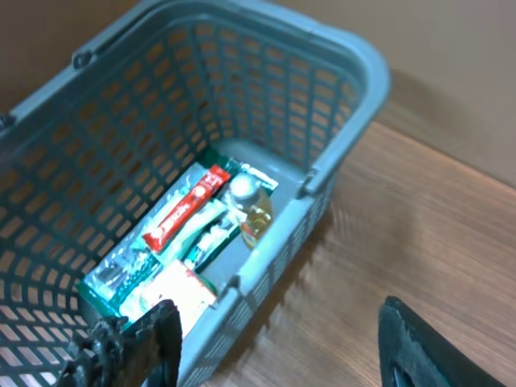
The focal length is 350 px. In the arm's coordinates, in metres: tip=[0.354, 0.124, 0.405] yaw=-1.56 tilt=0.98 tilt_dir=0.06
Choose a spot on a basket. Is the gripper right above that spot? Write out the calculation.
Basket: at (228, 74)
Spot straight below the gripper: (304, 378)
Offset right in the image ≈ -0.088 m
Offset up in the image ≈ 0.352 m
Image right, in the arm's axes = (cos(yaw), sin(yaw)) = (cos(-1.56), sin(-1.56)) = (0.011, -1.000)
Image up, in the arm's axes = (-sin(yaw), cos(yaw)) = (1.000, 0.011)
Move = offset right × image right + offset up × image up = -0.088 × (0.011, -1.000) + 0.352 × (1.000, 0.011) = (0.351, 0.092) m
Goal = tip + move = (0.354, 0.124) + (0.351, 0.092) = (0.705, 0.216) m
Distance to move = √(0.351² + 0.092²) = 0.363 m
Lined up (within 0.02 m)? 0.363 ≥ 0.02, so no
